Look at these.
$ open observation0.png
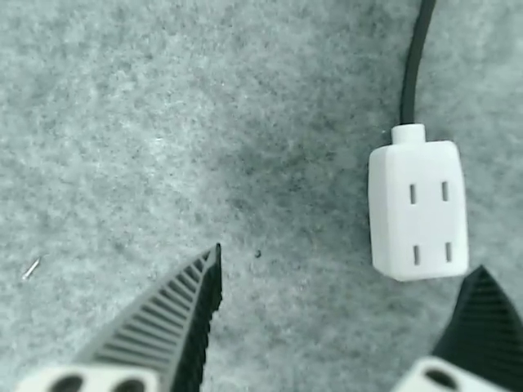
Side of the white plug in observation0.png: right.
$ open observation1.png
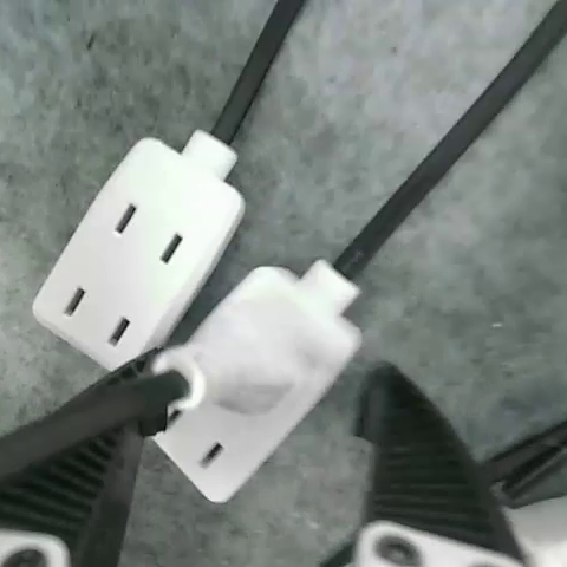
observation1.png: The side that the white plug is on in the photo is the left.
